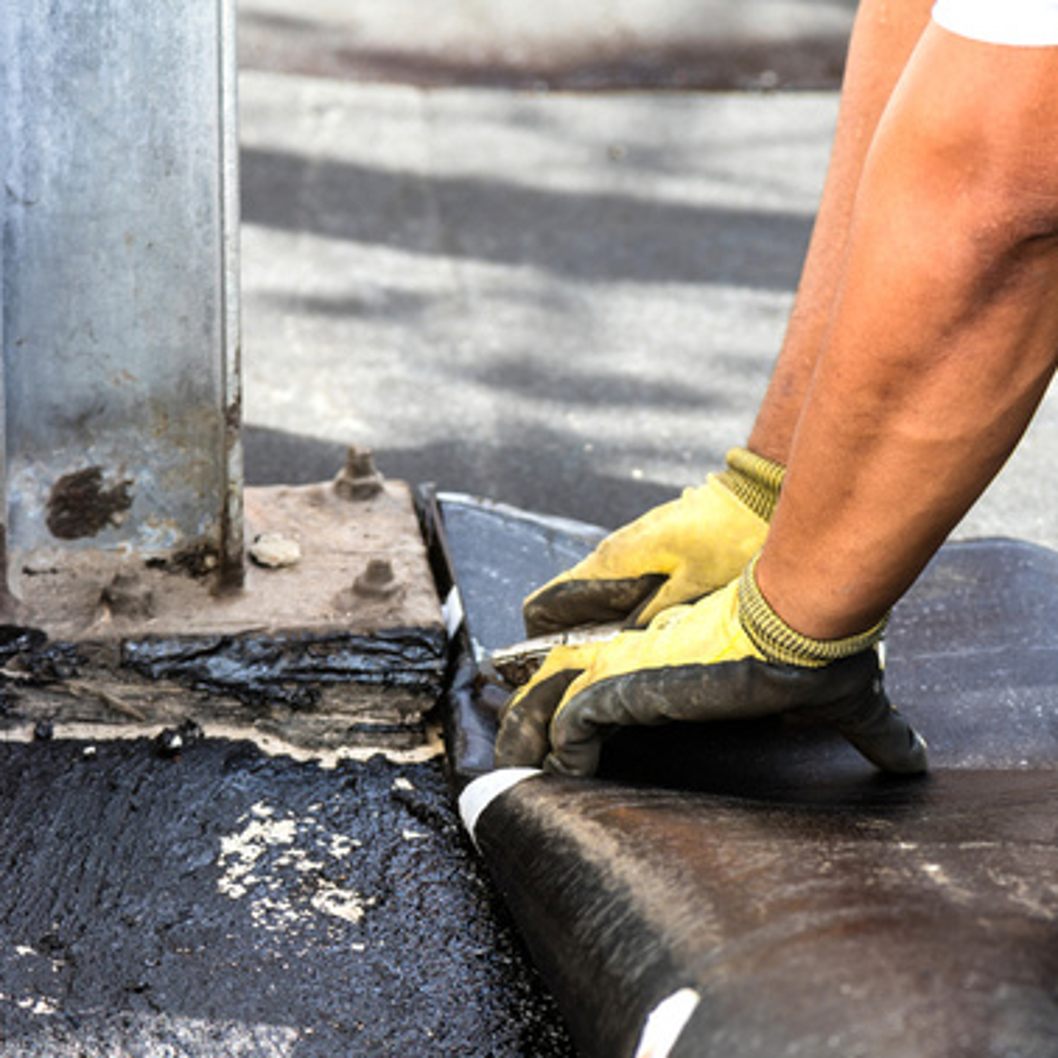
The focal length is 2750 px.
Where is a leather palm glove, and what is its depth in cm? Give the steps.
Pixel: (709, 684)
Opposite edges: (508, 706), (883, 678)
Span in the image = √((883 - 508)² + (706 - 678)²) = 376 px
Real span ≈ 18.3 cm
Depth = focal length × real span / span in the image = 2750 × 18.3 / 376 = 133.8 cm
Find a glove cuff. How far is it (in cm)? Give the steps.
Pixel: (790, 639)
Opposite edges: (743, 614), (866, 650)
Span in the image = √((866 - 743)² + (650 - 614)²) = 128 px
Real span ≈ 6.1 cm
Depth = focal length × real span / span in the image = 2750 × 6.1 / 128 = 131.1 cm
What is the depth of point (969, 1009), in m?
1.057
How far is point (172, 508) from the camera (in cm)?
146.5
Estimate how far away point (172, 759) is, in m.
1.423
